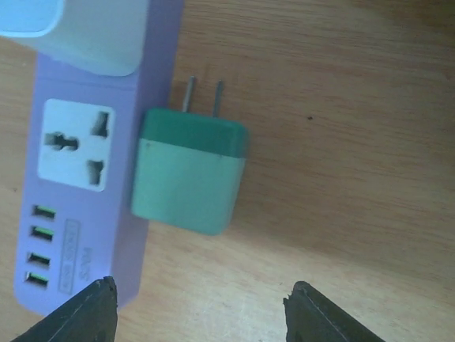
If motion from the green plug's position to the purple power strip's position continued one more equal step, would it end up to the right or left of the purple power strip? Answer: left
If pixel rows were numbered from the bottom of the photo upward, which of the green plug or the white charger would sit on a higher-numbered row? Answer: the white charger
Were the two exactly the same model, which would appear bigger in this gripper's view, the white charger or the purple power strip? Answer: the white charger
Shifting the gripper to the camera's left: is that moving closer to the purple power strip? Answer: yes
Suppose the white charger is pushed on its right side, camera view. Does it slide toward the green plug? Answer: no
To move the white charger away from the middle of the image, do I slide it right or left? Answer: left
